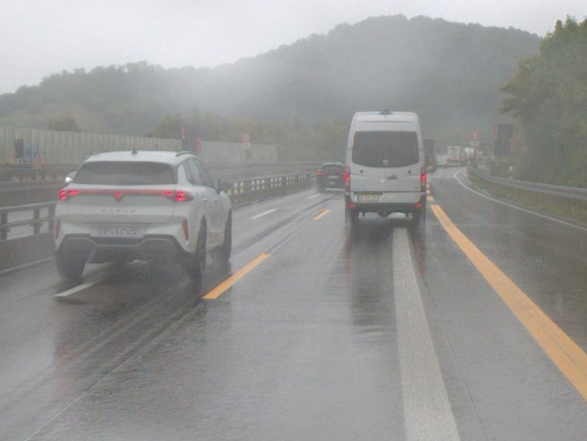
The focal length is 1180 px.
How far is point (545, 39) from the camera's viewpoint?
232 ft

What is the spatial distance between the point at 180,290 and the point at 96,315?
1.02 metres

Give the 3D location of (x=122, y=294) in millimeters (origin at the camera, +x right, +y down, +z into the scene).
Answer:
(-1988, 818, 14065)

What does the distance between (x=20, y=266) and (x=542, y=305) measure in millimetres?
6050

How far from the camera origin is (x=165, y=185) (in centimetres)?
1418

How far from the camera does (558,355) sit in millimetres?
9318

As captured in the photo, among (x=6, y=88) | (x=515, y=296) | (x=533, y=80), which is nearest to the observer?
(x=515, y=296)

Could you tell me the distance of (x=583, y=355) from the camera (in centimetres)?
920

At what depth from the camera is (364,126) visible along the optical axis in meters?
27.3

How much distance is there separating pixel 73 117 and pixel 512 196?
38873 millimetres

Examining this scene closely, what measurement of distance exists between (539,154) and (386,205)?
5288 centimetres

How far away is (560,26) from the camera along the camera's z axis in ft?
233

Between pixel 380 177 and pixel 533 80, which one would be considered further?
pixel 533 80

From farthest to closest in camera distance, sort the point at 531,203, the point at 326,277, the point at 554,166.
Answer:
the point at 554,166 → the point at 531,203 → the point at 326,277

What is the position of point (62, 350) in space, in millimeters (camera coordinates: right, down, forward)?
(-2699, 1446, 14181)

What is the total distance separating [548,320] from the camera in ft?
37.1

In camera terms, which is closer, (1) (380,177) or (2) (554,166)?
(1) (380,177)

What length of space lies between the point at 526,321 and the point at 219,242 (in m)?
6.24

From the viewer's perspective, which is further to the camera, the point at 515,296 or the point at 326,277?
the point at 326,277

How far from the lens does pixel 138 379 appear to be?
1409 cm

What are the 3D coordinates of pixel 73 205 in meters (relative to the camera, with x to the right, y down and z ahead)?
(-2.57, -0.18, 14.09)

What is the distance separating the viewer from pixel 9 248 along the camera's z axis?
16268 millimetres

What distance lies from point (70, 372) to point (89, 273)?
3.63 feet
